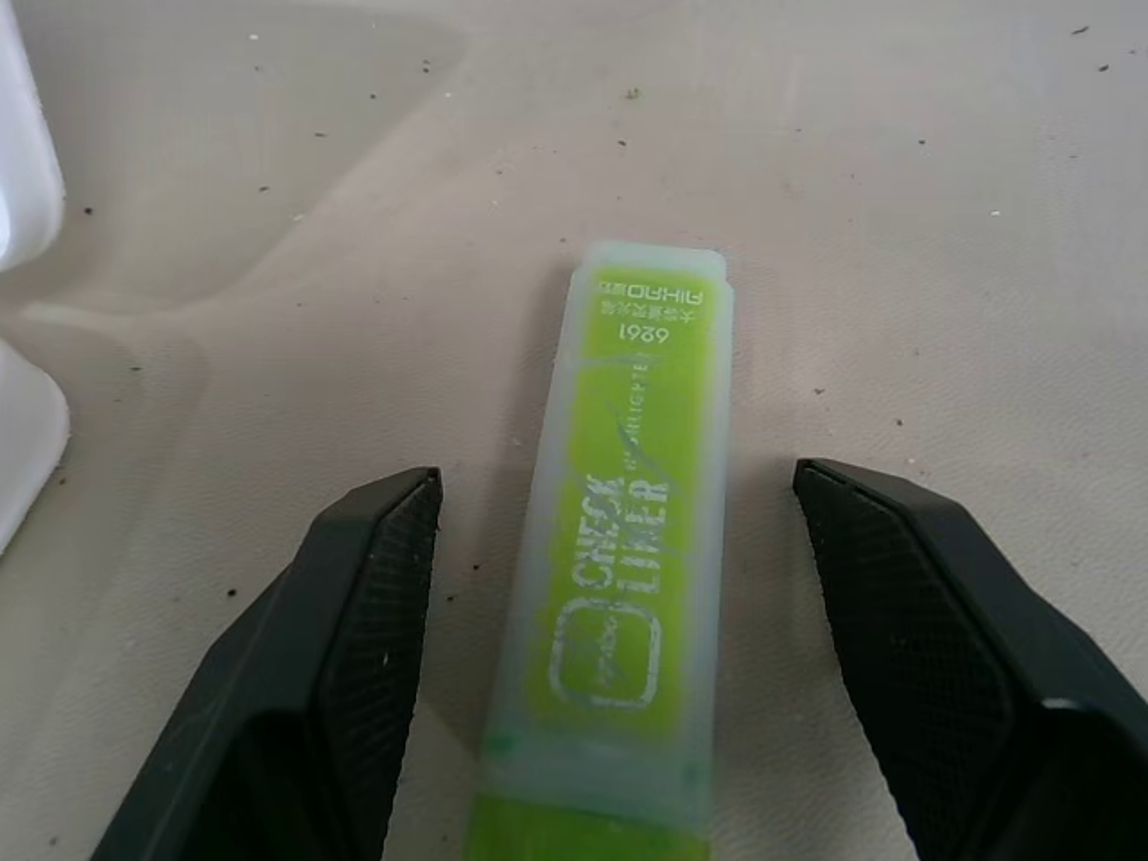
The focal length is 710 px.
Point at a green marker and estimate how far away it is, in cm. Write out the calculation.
Pixel: (628, 574)
Edge pixels: (522, 550), (720, 559)
Size in the image = sqrt((720 - 522)**2 + (559 - 550)**2) = 198 px
Physical size ~ 2.4 cm
Depth = focal length * physical size / size in the image = 710 * 2.4 / 198 = 8.6 cm
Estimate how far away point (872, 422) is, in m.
0.109
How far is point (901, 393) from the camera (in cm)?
11.1
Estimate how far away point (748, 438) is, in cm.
10.8
